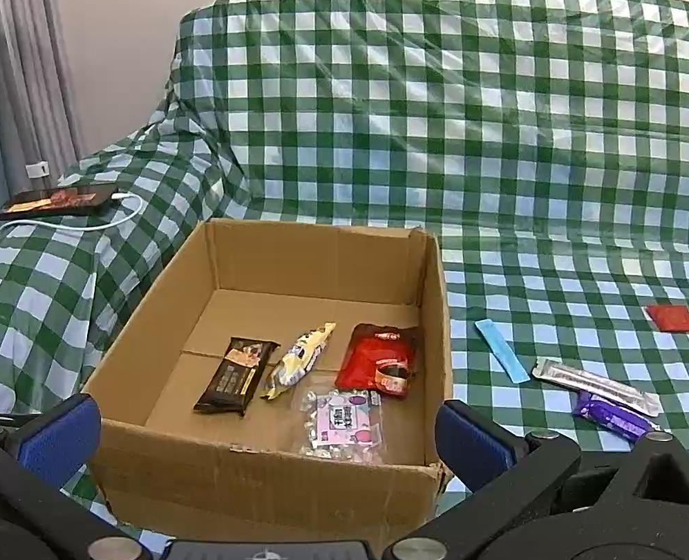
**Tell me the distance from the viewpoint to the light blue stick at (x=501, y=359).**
Estimated at 0.595 meters.

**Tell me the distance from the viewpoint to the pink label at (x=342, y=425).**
Estimated at 0.453 meters.

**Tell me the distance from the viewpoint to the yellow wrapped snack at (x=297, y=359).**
Estimated at 0.522 meters.

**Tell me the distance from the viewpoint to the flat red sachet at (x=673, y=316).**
Estimated at 0.638 meters.

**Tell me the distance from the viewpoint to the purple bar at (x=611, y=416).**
Estimated at 0.487 meters.

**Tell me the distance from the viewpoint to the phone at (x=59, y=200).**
Estimated at 0.583 meters.

